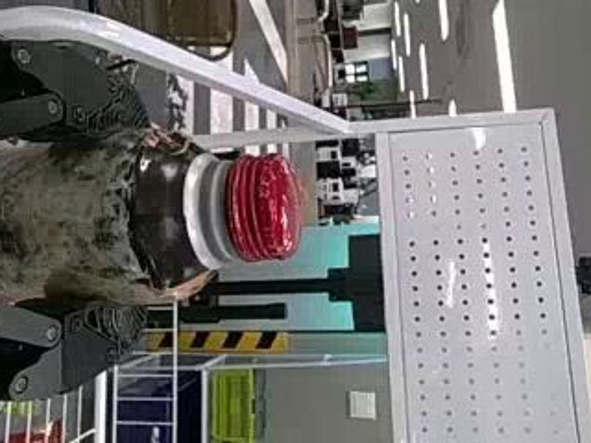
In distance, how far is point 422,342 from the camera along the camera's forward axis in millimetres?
420

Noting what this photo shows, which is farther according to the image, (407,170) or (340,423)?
(340,423)

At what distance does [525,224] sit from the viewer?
421mm

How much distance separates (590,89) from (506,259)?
2664 millimetres

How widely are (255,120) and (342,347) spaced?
326.9 centimetres

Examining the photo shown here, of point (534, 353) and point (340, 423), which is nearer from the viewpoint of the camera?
point (534, 353)

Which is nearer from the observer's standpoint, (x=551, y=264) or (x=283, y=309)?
(x=551, y=264)

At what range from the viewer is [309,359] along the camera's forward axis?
205.2 centimetres

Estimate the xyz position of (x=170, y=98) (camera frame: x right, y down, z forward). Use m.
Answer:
(-0.822, -0.811, 2.621)

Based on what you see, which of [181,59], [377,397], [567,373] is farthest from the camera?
[377,397]

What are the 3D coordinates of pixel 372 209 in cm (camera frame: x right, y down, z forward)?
(157.3, -24.7, 824.9)

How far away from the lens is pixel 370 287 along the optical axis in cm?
130.8

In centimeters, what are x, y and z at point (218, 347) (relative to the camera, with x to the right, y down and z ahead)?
(-39.8, 65.7, 207.1)

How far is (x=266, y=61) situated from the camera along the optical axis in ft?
17.746

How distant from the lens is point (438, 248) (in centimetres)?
42.9

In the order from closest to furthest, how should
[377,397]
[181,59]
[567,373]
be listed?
[181,59]
[567,373]
[377,397]

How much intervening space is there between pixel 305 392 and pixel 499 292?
70.82 inches

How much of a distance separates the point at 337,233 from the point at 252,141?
172.5cm

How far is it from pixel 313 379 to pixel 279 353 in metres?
0.225

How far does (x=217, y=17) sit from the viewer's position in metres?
1.517

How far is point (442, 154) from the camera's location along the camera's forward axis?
1.444 ft

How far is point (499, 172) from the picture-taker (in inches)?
16.93

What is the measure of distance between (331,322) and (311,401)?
405 millimetres
